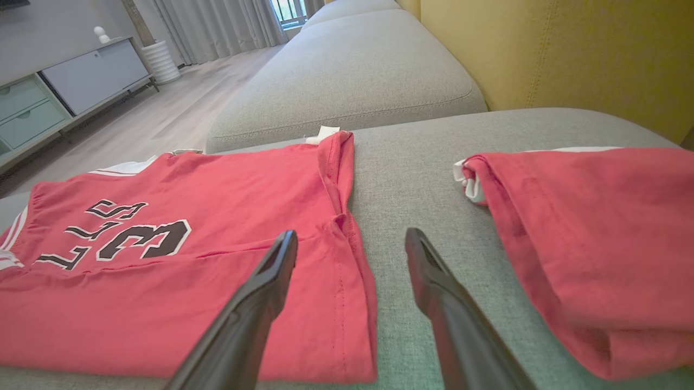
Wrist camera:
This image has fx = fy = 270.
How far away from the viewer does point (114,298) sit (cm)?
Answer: About 17.5 cm from the camera.
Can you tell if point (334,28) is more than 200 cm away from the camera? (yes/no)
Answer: No.
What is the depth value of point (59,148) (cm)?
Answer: Approximately 183.8 cm.
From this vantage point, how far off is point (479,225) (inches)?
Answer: The camera is 6.9 in from point (479,225).
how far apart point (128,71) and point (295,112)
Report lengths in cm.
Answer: Estimated: 273.8 cm.
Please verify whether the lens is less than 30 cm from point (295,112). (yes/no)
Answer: No.
